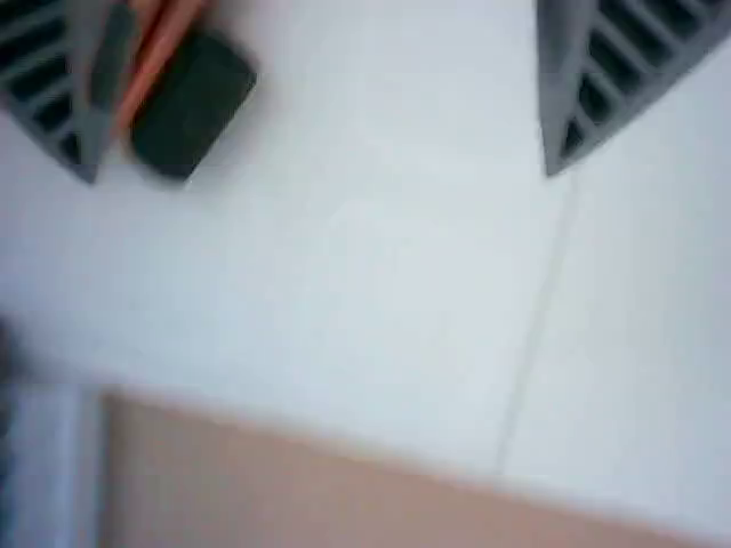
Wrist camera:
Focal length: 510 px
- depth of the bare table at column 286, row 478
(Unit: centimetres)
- 25.4 centimetres.
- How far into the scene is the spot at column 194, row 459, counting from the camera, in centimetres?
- 25.3 centimetres.
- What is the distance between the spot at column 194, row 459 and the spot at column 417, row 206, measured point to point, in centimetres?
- 17.3 centimetres.
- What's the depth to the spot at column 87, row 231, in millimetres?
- 276 millimetres.
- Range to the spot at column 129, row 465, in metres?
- 0.249 metres.
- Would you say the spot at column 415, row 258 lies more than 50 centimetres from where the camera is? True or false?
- False.
